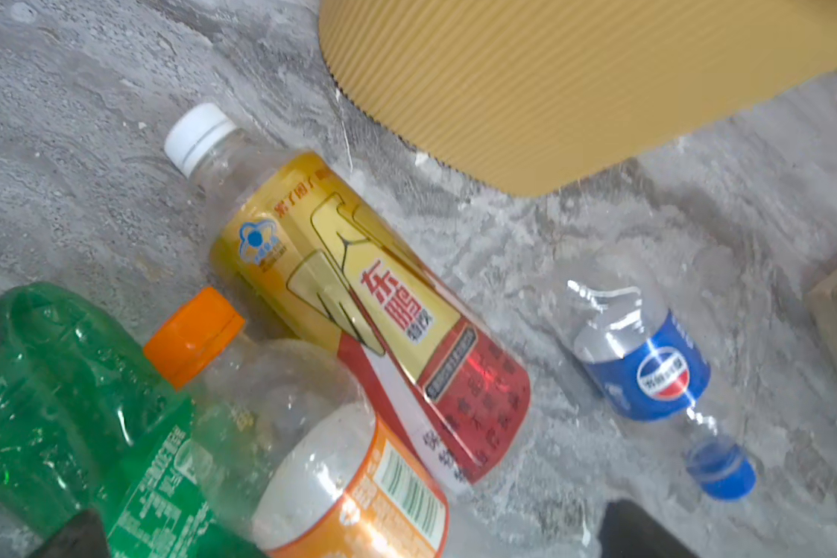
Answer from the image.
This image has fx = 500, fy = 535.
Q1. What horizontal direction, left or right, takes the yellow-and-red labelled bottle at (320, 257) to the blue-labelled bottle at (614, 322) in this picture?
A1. right

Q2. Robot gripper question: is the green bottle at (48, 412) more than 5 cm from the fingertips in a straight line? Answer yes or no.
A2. yes

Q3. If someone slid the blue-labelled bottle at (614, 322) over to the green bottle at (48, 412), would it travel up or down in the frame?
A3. down

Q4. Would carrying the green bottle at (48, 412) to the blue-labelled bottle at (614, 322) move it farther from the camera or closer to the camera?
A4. farther

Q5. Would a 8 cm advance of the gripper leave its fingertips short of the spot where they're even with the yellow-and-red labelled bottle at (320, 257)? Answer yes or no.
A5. yes

